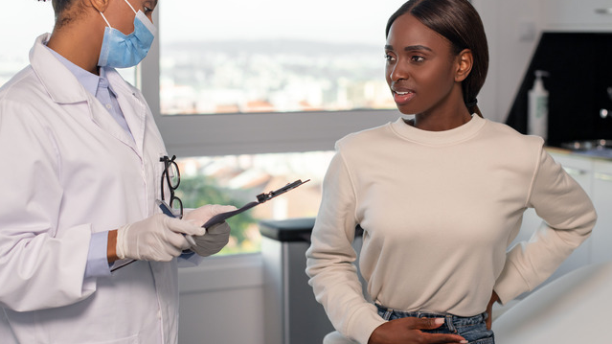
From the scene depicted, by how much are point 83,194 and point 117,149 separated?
10 cm

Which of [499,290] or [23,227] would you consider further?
[499,290]

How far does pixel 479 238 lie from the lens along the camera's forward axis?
1.53 m

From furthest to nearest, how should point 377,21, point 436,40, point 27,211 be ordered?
1. point 377,21
2. point 436,40
3. point 27,211

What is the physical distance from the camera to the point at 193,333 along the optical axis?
297 centimetres

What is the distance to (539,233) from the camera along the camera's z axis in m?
1.77

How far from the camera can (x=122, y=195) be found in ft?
4.73

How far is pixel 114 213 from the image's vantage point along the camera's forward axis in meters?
1.44

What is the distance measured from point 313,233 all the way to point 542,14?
2.14 metres

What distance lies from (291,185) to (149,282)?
363 mm

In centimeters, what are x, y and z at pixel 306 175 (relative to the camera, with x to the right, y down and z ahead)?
(0, 2, 321)

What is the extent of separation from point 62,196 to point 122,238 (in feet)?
0.44

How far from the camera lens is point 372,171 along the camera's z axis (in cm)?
158

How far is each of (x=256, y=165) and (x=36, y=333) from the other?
1.73 m

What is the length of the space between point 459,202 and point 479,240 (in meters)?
0.08

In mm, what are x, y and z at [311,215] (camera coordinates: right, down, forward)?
(23, 173, 3264)

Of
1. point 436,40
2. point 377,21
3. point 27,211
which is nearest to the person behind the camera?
point 27,211

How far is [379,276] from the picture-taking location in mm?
1589

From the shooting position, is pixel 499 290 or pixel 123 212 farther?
pixel 499 290

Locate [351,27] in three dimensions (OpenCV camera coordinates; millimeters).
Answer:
(182, -571, 3208)

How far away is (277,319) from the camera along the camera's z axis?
290 centimetres

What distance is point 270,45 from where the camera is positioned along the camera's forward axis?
3.08 m

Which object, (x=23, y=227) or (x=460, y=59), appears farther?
(x=460, y=59)
